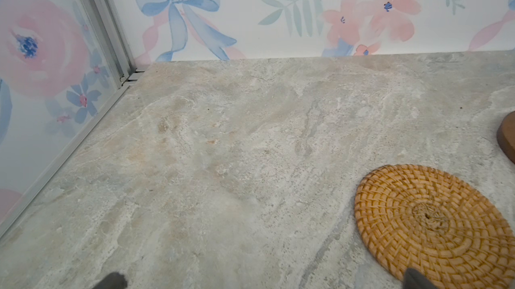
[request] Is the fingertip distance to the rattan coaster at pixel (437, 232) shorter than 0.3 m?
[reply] Yes
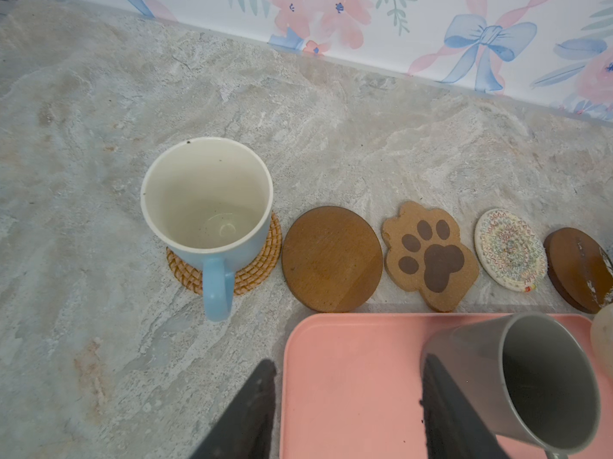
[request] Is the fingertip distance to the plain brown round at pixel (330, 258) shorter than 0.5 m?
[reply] Yes
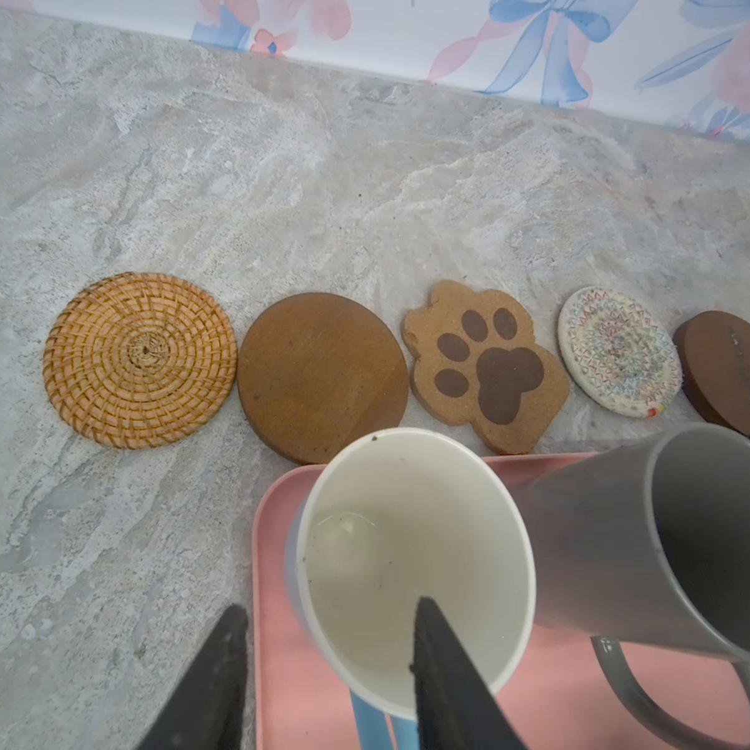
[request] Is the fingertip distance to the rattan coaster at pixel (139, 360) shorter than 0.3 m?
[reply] Yes
